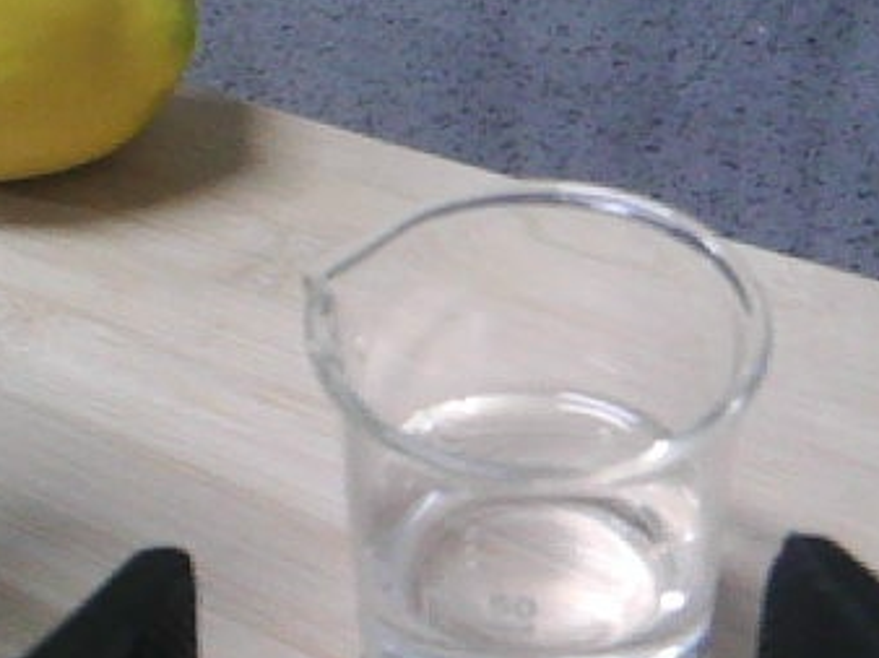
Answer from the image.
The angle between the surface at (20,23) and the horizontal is 73°.
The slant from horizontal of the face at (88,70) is 87°.
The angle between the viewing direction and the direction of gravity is 53°.
